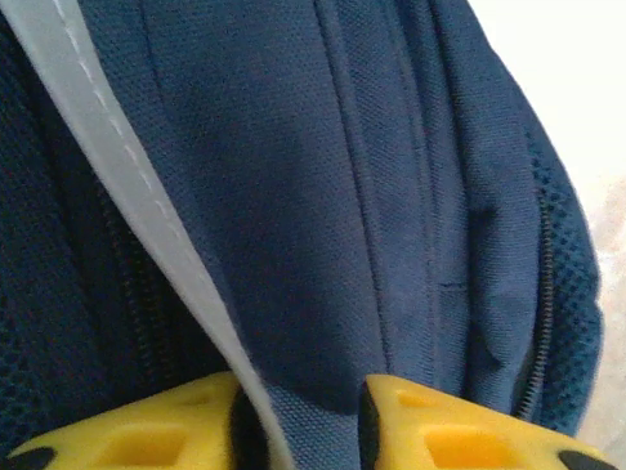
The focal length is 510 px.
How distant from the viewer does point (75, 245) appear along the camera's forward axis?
75 millimetres

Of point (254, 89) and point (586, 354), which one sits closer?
point (254, 89)

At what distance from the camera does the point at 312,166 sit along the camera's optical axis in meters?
0.090

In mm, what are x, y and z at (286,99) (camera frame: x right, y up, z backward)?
(-5, 23, -87)

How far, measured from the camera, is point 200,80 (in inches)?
3.17

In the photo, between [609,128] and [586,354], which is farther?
[609,128]

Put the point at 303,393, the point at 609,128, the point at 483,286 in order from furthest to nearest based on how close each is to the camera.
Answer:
the point at 609,128 → the point at 483,286 → the point at 303,393

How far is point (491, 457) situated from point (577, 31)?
21.5 cm

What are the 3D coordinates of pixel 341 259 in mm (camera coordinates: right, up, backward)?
(5, -4, -92)

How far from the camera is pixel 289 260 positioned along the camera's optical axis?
0.089 meters

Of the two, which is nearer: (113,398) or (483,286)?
(113,398)

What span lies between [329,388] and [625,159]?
9.43 inches

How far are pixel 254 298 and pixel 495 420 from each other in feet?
0.138

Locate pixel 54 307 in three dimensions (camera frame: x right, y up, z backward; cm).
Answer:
(-3.8, -1.1, -7.4)

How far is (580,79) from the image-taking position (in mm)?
230

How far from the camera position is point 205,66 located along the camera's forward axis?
0.265ft

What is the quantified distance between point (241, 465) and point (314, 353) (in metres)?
0.022

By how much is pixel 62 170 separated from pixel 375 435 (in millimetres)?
62

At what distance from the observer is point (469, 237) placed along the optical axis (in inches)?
5.15

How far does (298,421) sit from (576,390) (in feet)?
0.330

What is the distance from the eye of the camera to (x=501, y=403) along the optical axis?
137mm

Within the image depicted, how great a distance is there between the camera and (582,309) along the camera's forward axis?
0.149 m

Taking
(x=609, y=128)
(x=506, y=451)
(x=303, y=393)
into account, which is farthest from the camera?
(x=609, y=128)
